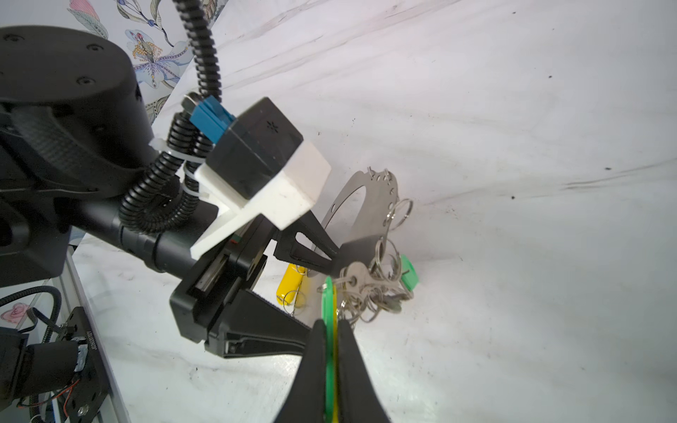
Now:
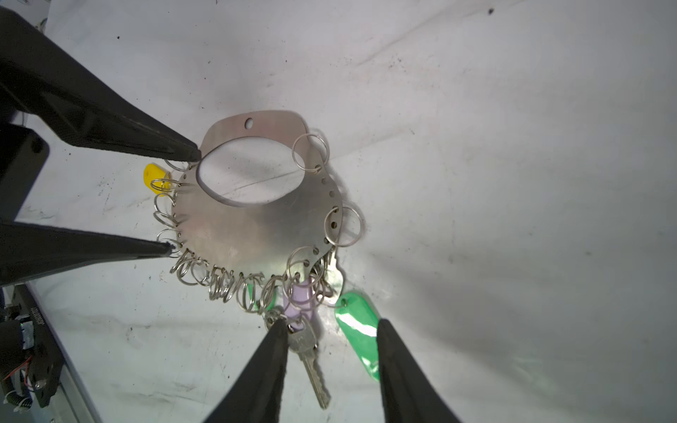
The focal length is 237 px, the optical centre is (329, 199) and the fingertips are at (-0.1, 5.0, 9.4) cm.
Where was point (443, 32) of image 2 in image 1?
[483, 201]
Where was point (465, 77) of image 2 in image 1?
[497, 232]
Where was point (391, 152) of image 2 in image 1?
[446, 268]
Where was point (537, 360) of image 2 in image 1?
out of view
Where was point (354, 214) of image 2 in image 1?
[416, 308]
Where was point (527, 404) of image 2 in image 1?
out of view
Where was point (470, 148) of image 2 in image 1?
[501, 280]
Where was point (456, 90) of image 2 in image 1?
[491, 239]
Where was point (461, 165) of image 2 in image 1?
[495, 289]
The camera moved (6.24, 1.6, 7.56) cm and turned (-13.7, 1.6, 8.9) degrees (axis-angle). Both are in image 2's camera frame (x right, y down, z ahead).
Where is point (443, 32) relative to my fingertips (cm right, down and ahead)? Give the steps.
Match in image 1: (483, 201)
Lens distortion: small, but non-square pixels can throw off triangulation
Estimated depth: about 12.7 cm
Right of the camera: about 6.1 cm
Down from the camera: about -8.4 cm
Offset = (right, down, depth) - fingertips = (6.1, -8.4, 12.7) - (-0.1, 5.0, 9.4) = (6.2, -13.4, 3.3) cm
Would closing now pinch that exact spot? no
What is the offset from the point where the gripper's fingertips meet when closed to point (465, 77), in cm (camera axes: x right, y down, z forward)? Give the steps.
Match in image 1: (497, 232)
Lens distortion: small, but non-square pixels can throw off triangulation
Estimated depth: about 12.1 cm
Right of the camera: about 6.9 cm
Down from the camera: about -5.9 cm
Offset = (right, down, depth) - fingertips = (6.9, -5.9, 12.1) - (-0.1, 5.0, 9.4) = (7.0, -10.9, 2.7) cm
Would closing now pinch that exact spot? no
